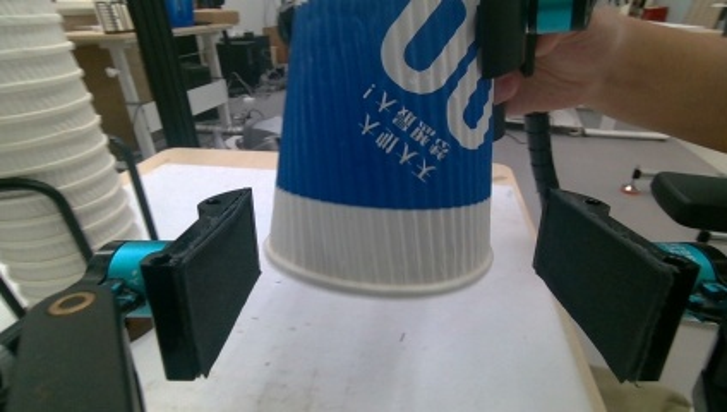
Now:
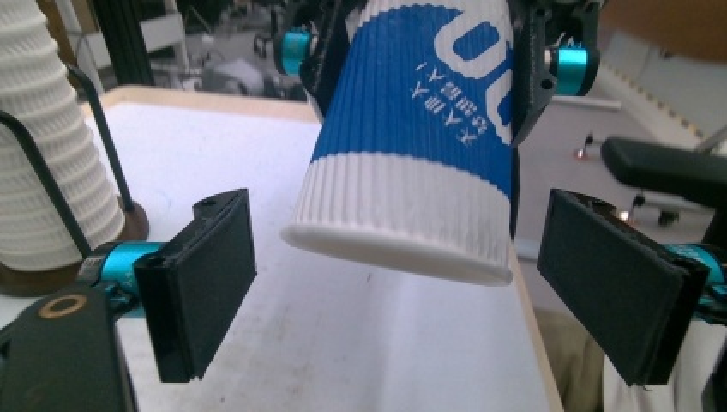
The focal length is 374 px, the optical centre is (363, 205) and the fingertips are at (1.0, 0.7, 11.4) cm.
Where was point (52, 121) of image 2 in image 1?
[90, 189]
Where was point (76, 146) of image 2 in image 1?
[113, 211]
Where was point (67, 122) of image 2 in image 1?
[105, 189]
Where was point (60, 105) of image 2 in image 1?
[99, 173]
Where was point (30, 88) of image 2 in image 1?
[71, 160]
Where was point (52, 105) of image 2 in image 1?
[92, 174]
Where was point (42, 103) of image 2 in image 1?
[82, 174]
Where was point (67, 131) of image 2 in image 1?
[105, 197]
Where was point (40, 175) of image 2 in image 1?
[76, 240]
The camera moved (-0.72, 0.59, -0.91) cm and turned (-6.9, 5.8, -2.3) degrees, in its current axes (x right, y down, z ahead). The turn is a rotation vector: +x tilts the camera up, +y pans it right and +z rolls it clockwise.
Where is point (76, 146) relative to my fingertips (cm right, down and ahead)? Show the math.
Match in image 1: (113, 211)
Lens distortion: small
Without the rotation = (113, 211) rotated by (6.9, -5.8, 2.3) degrees = (53, 153)
Shift in x = 53 - 76 = -23 px
Pixels from centre = 53 - 363 = -310 px
Depth = (focal length * move right - pixels from centre * move ahead) / shift = (374 * (-0.72) - (-310) * (-0.91)) / (-23) = (-269.28 - 282.1) / (-23) = -551.38 / (-23) = 24.0 cm
Right of the camera: about -18.7 cm
Down from the camera: about -3.8 cm
From the fingertips = (right, down, depth) - fingertips = (-18.7, -3.8, 24.0) - (1.0, 0.7, 11.4) = (-19.7, -4.5, 12.6) cm
Between the fingers? no
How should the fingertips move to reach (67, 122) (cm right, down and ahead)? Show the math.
Match in image 1: (105, 189)
Lens distortion: small
Without the rotation = (105, 189) rotated by (6.9, -5.8, 2.3) degrees = (42, 128)
Shift in x = 42 - 67 = -25 px
Pixels from centre = 42 - 363 = -321 px
Depth = (focal length * move right - pixels from centre * move ahead) / shift = (374 * (-0.72) - (-321) * (-0.91)) / (-25) = (-269.28 - 292.11) / (-25) = -561.39 / (-25) = 22.5 cm
Right of the camera: about -18.1 cm
Down from the camera: about -5.0 cm
From the fingertips = (right, down, depth) - fingertips = (-18.1, -5.0, 22.5) - (1.0, 0.7, 11.4) = (-19.1, -5.7, 11.1) cm
Between the fingers? no
